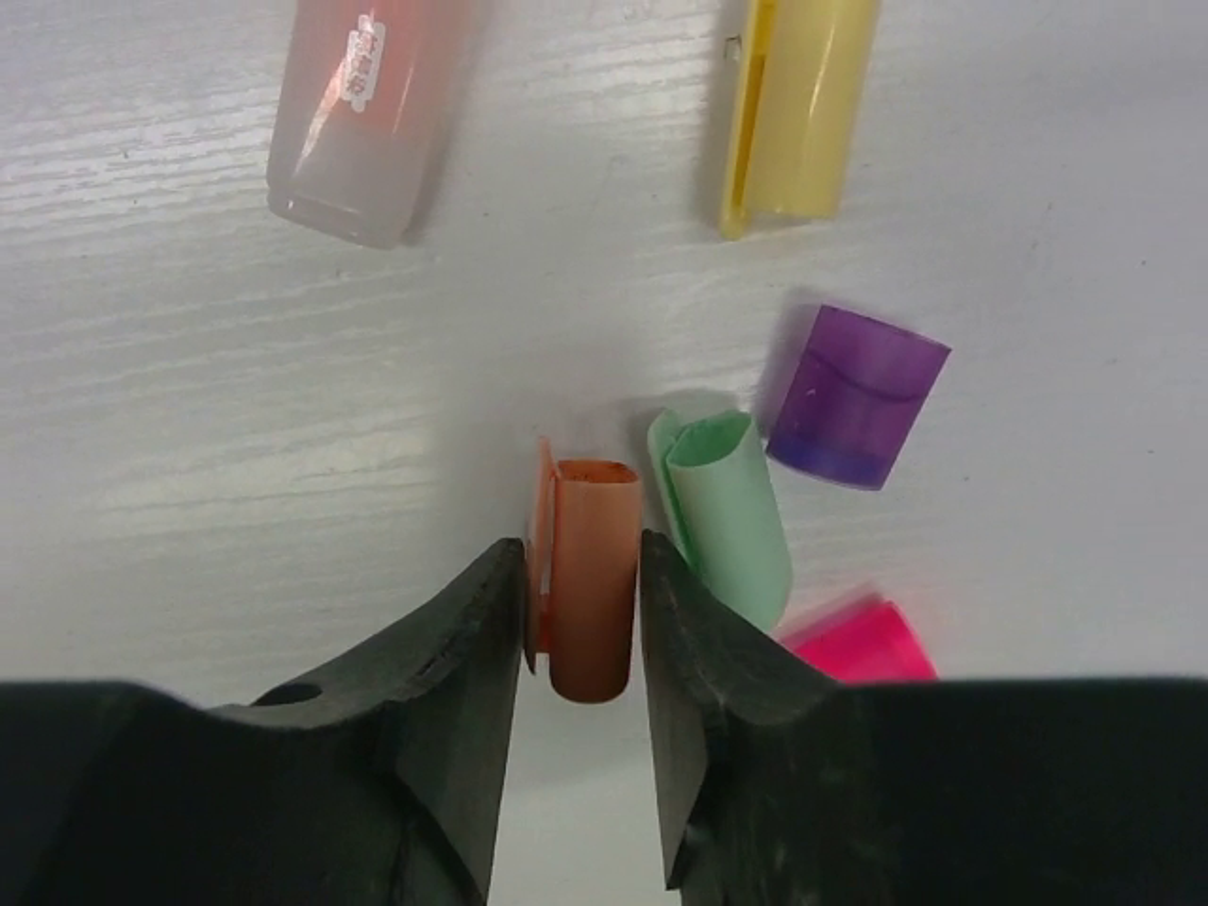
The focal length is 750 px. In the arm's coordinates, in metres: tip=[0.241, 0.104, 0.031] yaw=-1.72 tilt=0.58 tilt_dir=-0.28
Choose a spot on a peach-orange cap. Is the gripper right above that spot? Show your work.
Peach-orange cap: at (593, 567)
Spot straight below the gripper: (581, 554)
Error right in the picture ≈ 0.002 m
Error up in the picture ≈ 0.009 m
Picture right, in the arm's axes = (cos(yaw), sin(yaw)) = (cos(-1.72), sin(-1.72)) = (-0.149, -0.989)
Picture up, in the arm's axes = (-sin(yaw), cos(yaw)) = (0.989, -0.149)
Move = error right × picture right + error up × picture up = 0.002 × (-0.149, -0.989) + 0.009 × (0.989, -0.149) = (0.009, -0.003) m
New position = tip + move = (0.241, 0.104) + (0.009, -0.003) = (0.250, 0.101) m
Length of the move = √(0.009² + (-0.003)²) = 0.009 m
Lined up (within 0.02 m)? 0.009 < 0.02, so yes
